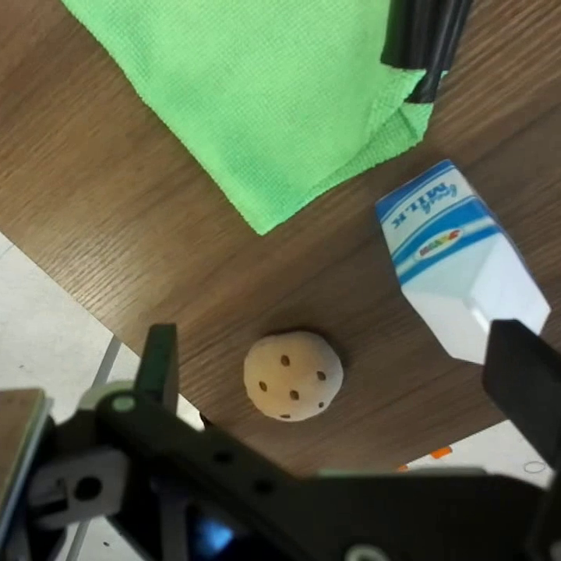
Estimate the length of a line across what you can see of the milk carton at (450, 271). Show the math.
True size ≈ 3.9 cm
Edges: (407, 299), (508, 236)
Apparent size = √((508 − 407)² + (299 − 236)²) = 119 px
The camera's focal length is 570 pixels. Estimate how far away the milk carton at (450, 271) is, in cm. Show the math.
Depth = focal length × true size ÷ apparent size = 570 × 3.9 ÷ 119 = 18.7 cm
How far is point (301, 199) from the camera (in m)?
0.259
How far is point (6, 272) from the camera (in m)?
1.155
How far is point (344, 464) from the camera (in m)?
0.367
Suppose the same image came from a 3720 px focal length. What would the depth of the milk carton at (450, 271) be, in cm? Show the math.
Depth = focal length × true size ÷ apparent size = 3720 × 3.9 ÷ 119 = 121.9 cm
